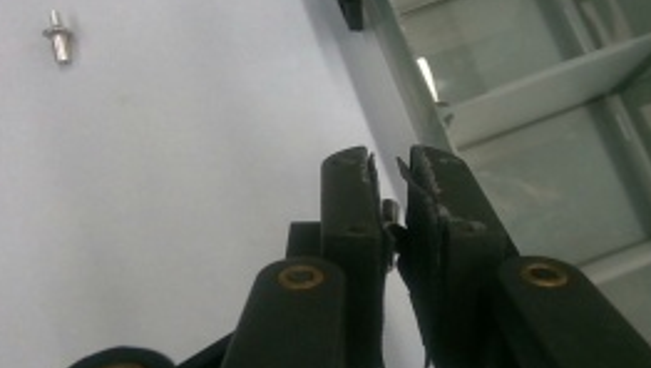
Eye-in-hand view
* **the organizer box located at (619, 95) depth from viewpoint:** 16.4 cm
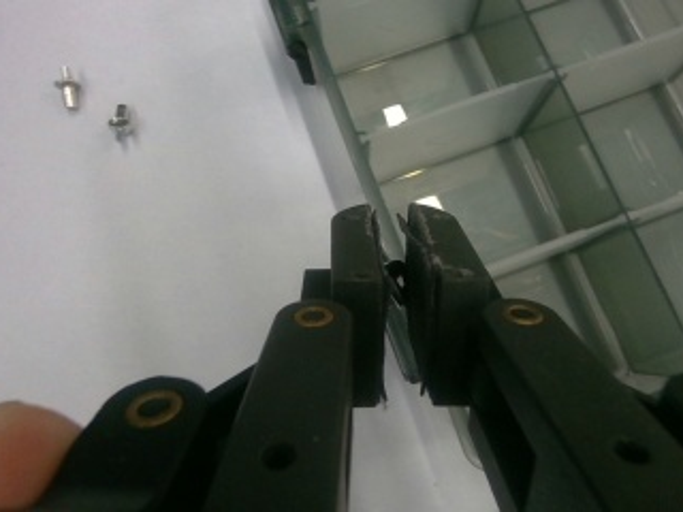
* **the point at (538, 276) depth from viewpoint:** 16.7 cm
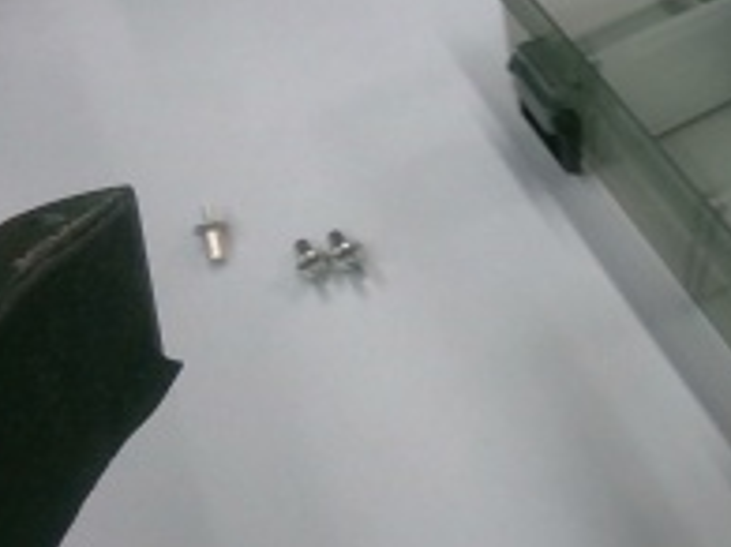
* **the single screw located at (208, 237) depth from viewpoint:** 23.1 cm
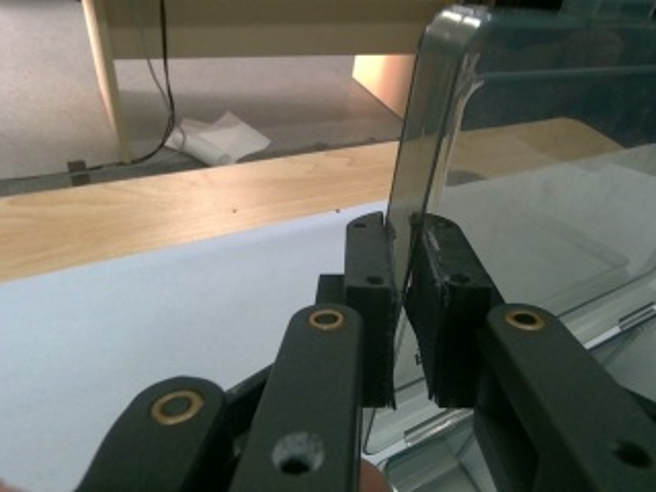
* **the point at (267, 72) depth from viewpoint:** 218.0 cm
